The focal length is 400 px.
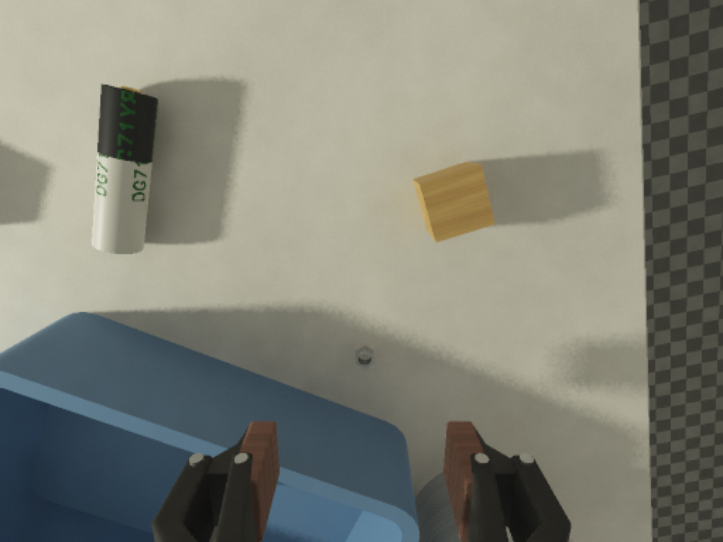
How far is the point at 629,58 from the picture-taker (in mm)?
173

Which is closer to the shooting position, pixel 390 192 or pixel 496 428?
pixel 390 192

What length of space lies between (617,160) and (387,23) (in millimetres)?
122

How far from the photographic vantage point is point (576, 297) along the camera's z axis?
8.12 inches

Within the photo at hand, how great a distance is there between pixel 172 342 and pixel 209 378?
33 mm

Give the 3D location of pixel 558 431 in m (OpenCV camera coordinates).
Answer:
(0.114, 0.093, 0.231)

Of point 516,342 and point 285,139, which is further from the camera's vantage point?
point 516,342

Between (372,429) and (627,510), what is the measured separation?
17.4 centimetres

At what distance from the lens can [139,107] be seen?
0.164 metres

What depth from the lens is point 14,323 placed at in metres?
0.214

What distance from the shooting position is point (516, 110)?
180 mm

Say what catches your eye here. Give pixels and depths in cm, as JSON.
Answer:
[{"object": "bin", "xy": [187, 410], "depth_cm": 17.8}, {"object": "battery", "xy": [123, 168], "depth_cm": 16.9}, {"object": "block", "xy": [453, 201], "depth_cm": 16.6}, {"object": "nut", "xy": [365, 362], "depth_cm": 21.6}]

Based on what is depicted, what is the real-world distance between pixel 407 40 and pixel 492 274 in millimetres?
115

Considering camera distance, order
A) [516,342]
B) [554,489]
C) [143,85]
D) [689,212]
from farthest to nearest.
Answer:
[689,212]
[554,489]
[516,342]
[143,85]

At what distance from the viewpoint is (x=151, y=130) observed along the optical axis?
17.3 centimetres

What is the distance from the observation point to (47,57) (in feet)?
0.574

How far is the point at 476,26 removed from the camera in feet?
0.557

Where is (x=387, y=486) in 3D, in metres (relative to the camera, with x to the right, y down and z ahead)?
(0.012, 0.100, 0.185)
